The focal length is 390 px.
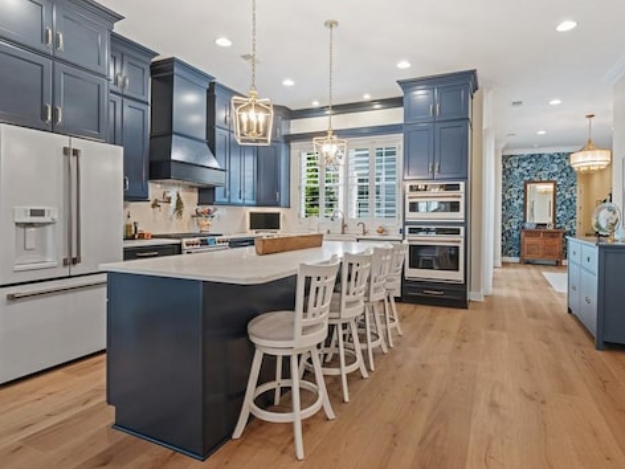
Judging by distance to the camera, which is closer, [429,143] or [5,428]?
[5,428]

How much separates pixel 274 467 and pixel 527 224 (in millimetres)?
10145

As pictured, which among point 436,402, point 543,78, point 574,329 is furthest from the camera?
point 543,78

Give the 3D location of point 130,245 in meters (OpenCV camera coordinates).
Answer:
(-1.73, 0.10, 3.85)

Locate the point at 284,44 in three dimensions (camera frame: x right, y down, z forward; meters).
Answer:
(-0.30, -2.07, 4.21)

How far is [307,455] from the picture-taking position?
2066 mm

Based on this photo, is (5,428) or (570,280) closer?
(5,428)

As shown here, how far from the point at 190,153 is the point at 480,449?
4322 mm

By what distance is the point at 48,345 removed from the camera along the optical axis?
3123 millimetres

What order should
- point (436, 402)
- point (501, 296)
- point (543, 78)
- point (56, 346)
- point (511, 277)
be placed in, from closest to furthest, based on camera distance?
point (436, 402), point (56, 346), point (543, 78), point (501, 296), point (511, 277)

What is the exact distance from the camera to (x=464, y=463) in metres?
1.97

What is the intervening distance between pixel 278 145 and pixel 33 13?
154 inches

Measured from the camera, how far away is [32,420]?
8.07 feet

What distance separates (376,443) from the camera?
2160 millimetres

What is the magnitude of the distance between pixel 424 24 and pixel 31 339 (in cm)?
428

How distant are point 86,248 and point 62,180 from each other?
0.57 metres

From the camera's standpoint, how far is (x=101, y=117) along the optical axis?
365 centimetres

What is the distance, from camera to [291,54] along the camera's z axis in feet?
14.7

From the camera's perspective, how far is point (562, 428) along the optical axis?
7.45 feet

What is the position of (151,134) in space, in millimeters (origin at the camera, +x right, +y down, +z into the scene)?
(-1961, -1233, 4859)

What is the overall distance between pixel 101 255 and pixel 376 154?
13.7 ft

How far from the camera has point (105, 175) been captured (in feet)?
11.3

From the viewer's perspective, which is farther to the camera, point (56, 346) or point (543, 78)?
point (543, 78)
